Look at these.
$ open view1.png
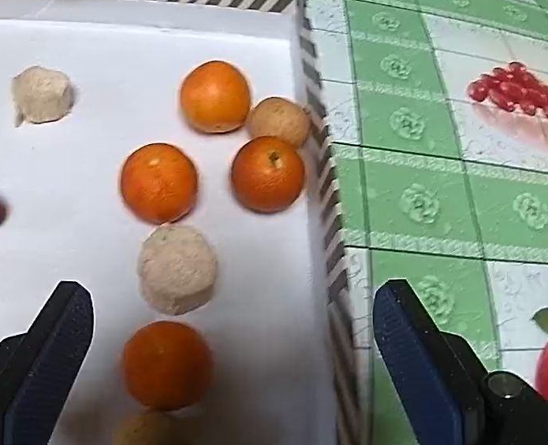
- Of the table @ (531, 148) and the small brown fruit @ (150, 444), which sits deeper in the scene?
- The table
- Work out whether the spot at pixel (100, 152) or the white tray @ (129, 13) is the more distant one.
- The white tray @ (129, 13)
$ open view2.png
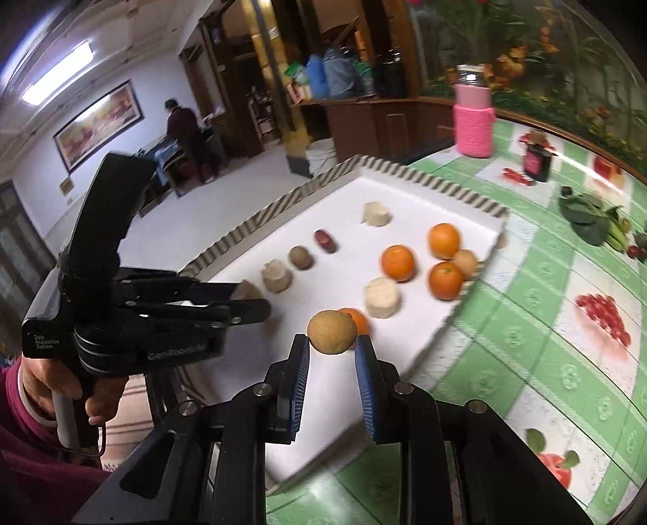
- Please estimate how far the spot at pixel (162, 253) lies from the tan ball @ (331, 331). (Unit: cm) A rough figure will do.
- Approx. 244 centimeters
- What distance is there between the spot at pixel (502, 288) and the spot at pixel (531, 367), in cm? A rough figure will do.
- Approx. 8 centimeters
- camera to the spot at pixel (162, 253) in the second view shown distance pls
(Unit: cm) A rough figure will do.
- Approx. 196 centimeters
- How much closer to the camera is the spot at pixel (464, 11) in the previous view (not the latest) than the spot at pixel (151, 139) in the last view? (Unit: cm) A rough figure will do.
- 272 centimeters
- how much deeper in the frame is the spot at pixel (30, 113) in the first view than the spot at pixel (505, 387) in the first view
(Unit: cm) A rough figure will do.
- Approx. 13 centimeters
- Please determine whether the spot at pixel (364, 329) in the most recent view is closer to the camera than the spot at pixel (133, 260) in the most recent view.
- Yes
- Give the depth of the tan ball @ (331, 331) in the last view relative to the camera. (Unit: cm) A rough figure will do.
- Approx. 12 centimeters
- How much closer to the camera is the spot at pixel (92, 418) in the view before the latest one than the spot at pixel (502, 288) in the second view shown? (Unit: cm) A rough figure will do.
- 4 centimeters
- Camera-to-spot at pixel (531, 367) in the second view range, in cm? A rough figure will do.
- Approx. 14 centimeters
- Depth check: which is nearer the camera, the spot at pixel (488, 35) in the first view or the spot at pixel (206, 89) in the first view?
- The spot at pixel (206, 89) in the first view
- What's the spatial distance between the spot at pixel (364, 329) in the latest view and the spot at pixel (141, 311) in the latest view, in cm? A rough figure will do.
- Approx. 15 centimeters
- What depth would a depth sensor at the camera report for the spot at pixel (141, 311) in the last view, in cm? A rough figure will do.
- Approx. 11 centimeters
